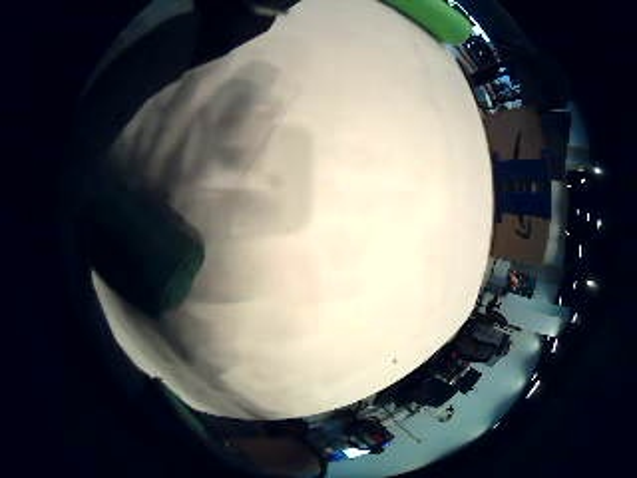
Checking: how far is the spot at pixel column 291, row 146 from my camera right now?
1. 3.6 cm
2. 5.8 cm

2.

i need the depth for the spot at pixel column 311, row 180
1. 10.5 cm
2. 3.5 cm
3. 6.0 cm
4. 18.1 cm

3.

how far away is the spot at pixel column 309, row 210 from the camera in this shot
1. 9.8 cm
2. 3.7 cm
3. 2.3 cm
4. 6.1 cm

4.

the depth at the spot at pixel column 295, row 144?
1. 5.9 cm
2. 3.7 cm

1.

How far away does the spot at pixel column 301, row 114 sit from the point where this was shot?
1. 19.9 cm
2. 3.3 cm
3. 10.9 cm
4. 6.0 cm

4.

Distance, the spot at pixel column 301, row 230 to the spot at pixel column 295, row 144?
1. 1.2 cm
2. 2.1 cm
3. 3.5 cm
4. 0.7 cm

3.

